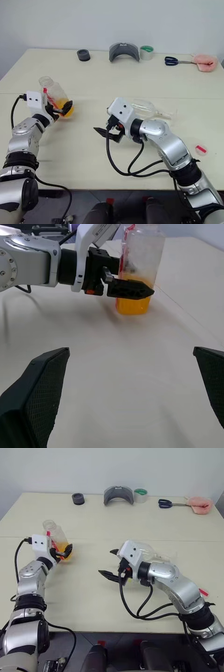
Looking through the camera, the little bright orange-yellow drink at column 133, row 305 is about 31.9cm away.
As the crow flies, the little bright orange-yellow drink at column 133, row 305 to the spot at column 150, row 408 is 17.6cm.
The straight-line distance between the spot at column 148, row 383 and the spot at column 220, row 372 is 15.6cm.
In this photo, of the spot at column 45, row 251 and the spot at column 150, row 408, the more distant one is the spot at column 45, row 251.
